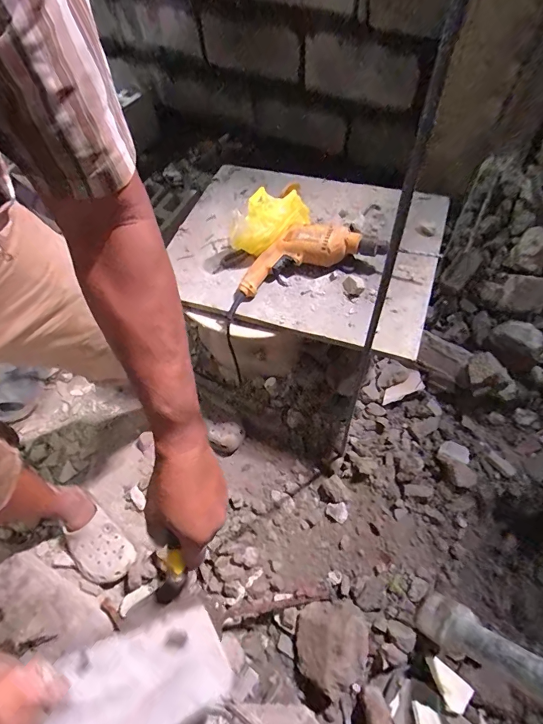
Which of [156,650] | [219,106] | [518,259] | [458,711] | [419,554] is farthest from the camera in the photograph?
[219,106]

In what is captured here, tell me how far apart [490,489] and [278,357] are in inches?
24.88

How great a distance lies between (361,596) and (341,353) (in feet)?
1.84

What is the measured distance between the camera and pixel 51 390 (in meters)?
1.15

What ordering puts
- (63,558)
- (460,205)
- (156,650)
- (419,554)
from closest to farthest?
(156,650) → (419,554) → (63,558) → (460,205)

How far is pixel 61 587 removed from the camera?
86.8cm

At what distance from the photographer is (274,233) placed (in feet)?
2.71

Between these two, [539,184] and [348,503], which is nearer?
[348,503]

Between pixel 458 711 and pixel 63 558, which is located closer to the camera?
pixel 458 711

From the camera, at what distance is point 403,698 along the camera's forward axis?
71.7cm

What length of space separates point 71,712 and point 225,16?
1.90 m

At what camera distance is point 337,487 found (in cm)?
94.2

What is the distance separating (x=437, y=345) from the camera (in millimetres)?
1003

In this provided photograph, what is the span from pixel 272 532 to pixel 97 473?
49.9cm

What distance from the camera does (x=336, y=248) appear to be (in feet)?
2.64

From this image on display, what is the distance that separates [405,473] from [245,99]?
4.849ft

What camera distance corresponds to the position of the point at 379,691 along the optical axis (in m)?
0.71

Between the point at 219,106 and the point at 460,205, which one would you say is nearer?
the point at 460,205

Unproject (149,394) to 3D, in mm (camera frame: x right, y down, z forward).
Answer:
(-114, 31, 355)

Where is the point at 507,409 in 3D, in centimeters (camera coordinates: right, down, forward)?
(61.2, 12.3, 98.9)

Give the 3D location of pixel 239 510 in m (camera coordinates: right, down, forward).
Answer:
(-0.081, 0.370, 0.950)

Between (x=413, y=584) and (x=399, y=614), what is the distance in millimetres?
66

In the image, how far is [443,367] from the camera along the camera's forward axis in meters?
1.01
